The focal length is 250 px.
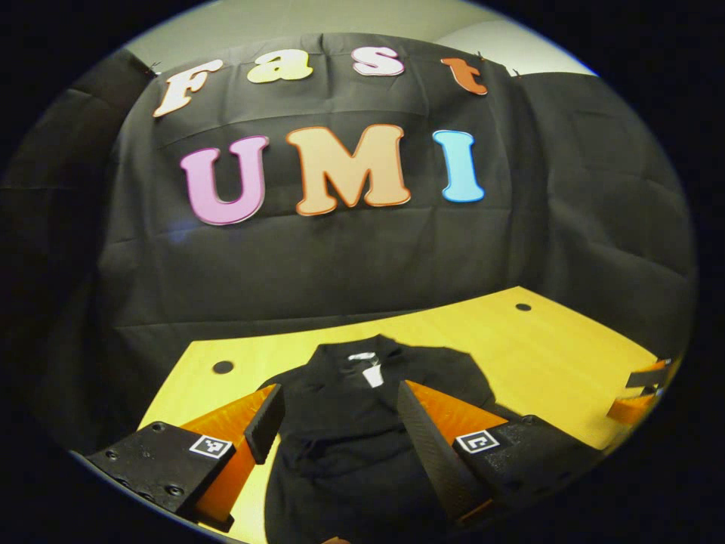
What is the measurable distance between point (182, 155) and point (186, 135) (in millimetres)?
88

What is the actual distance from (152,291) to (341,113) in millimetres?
901

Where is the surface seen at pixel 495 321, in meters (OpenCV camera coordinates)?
(0.352, 0.144, 0.549)

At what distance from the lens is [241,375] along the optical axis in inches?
15.42

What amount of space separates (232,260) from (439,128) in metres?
0.815

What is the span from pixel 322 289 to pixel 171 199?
0.596 metres

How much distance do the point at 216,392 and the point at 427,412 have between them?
0.418 metres

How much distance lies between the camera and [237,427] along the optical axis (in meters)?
0.074

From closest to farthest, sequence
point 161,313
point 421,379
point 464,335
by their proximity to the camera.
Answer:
point 421,379 < point 464,335 < point 161,313

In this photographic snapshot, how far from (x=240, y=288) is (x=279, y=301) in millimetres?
130

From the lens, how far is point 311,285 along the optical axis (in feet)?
2.279

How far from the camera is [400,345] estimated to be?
454mm

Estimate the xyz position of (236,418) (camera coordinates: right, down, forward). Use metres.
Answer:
(-0.058, 0.080, 0.082)

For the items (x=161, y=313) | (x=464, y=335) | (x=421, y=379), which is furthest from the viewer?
(x=161, y=313)

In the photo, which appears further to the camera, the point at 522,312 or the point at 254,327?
the point at 254,327

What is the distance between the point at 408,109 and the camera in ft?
1.923

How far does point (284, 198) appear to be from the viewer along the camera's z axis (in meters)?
0.609

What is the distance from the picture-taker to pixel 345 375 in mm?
394

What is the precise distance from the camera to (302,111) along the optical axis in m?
0.548

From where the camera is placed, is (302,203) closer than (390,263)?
Yes

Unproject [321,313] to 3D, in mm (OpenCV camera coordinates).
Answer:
(-126, 146, 724)

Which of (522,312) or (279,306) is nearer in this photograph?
(522,312)

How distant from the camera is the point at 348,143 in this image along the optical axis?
596 millimetres
